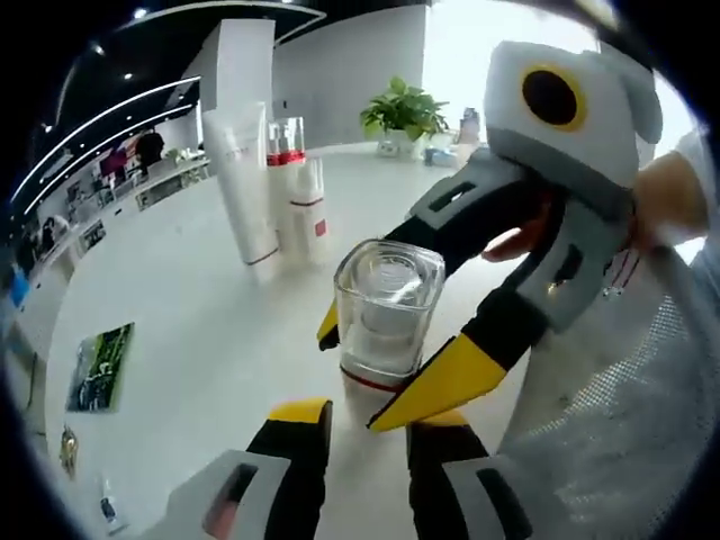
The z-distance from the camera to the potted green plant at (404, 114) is 76 centimeters.
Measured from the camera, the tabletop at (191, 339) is 18 centimeters away.
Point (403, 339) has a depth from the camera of 8 centimeters.
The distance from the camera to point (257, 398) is 15 centimeters.
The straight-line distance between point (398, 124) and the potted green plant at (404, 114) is 5 centimeters.
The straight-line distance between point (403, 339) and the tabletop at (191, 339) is 21 centimeters.
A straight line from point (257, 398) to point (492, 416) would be 17 centimeters long.
